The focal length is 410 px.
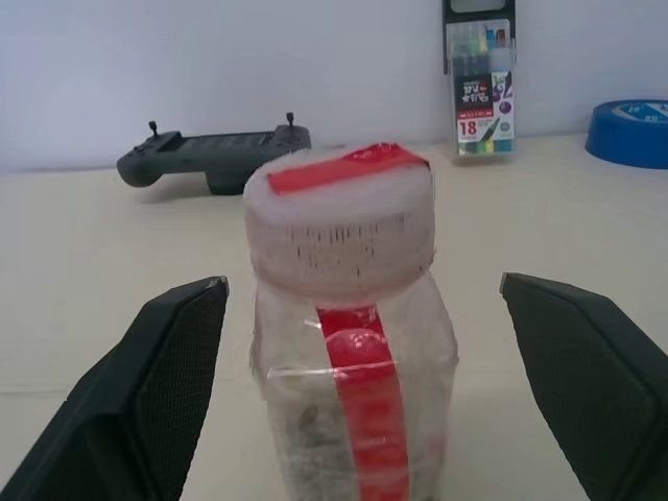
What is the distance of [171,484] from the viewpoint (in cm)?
6.8

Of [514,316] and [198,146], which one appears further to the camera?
[198,146]

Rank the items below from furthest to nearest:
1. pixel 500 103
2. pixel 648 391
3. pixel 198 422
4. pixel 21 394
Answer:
pixel 500 103 → pixel 21 394 → pixel 198 422 → pixel 648 391

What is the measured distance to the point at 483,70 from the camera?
0.469m

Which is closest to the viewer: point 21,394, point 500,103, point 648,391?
point 648,391

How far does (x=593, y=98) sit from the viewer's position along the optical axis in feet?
1.744

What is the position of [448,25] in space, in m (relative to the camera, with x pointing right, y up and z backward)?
(0.133, 0.266, -0.479)

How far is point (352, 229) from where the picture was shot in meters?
0.078

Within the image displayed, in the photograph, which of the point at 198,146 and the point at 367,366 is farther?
the point at 198,146

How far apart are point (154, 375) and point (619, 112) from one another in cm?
59.5

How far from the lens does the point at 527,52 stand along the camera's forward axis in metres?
0.509

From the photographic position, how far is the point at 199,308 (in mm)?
81

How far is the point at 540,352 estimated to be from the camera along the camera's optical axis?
0.085 meters

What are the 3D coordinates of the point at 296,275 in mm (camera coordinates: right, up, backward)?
(-8, -5, -85)

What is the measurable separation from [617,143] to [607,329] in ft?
1.620

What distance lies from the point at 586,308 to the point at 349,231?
0.045 metres

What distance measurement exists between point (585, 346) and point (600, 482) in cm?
2.2

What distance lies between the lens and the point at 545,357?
0.271 ft

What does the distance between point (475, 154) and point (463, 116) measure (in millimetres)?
46

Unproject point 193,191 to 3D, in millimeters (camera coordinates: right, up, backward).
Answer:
(-169, 73, -494)

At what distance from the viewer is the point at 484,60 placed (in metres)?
0.471

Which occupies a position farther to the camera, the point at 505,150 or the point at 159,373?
the point at 505,150

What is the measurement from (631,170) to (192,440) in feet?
1.725
